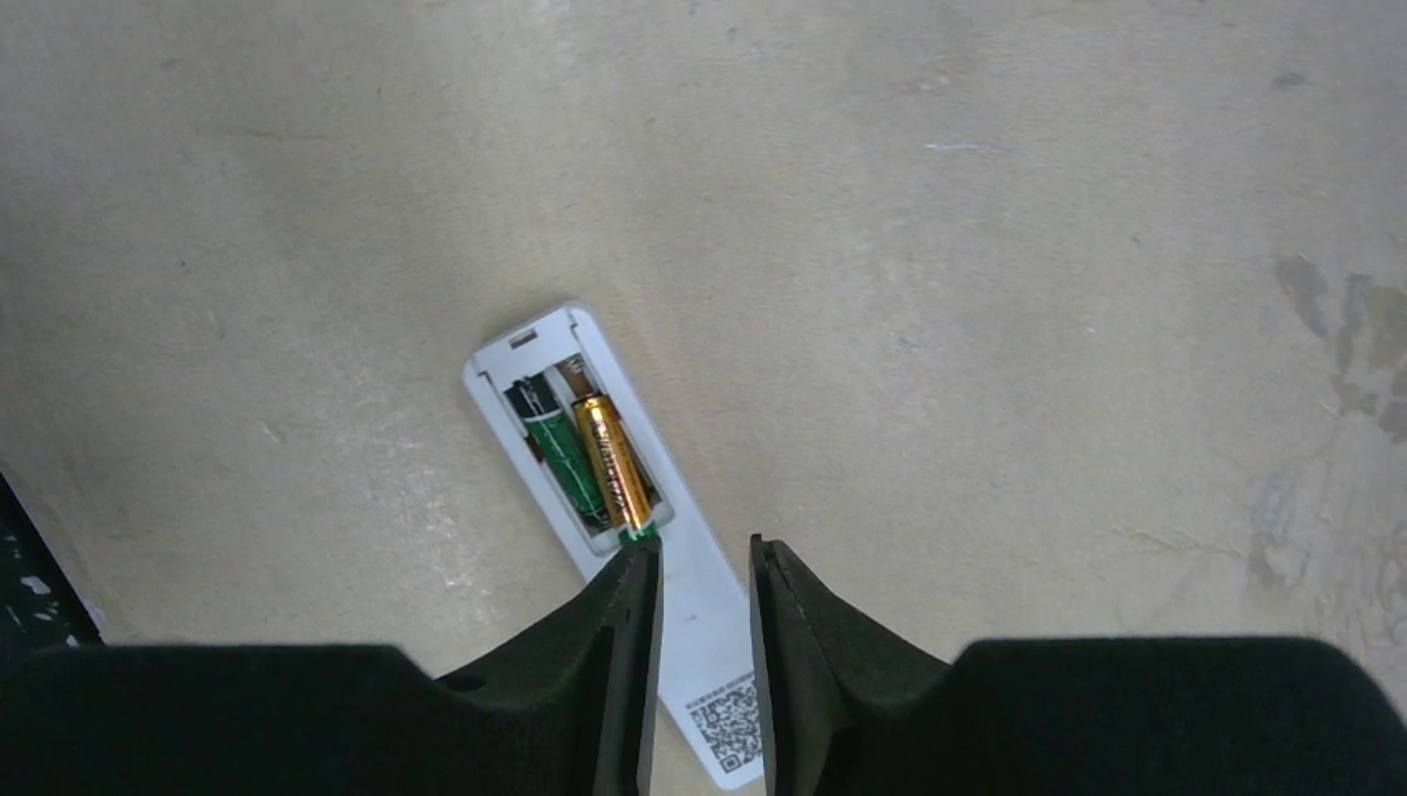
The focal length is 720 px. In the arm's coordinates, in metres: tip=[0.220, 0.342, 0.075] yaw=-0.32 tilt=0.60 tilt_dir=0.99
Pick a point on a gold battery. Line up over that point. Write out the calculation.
Gold battery: pixel (608, 446)
Going straight down, the gripper lands at: (680, 472)
Gap right in the picture ≈ -0.018 m
Gap up in the picture ≈ 0.008 m
Picture right, in the arm's axes = (cos(yaw), sin(yaw)) = (cos(-0.32), sin(-0.32)) = (0.949, -0.315)
Picture up, in the arm's axes = (-sin(yaw), cos(yaw)) = (0.315, 0.949)
Move = gap right * picture right + gap up * picture up = -0.018 * (0.949, -0.315) + 0.008 * (0.315, 0.949) = (-0.015, 0.013) m
Goal = tip + move = (0.220, 0.342) + (-0.015, 0.013) = (0.205, 0.355) m
Length of the move = sqrt((-0.015)^2 + 0.013^2) = 0.01985 m
Lined up before moving (within 0.02 m)? 0.01985 < 0.02, so yes
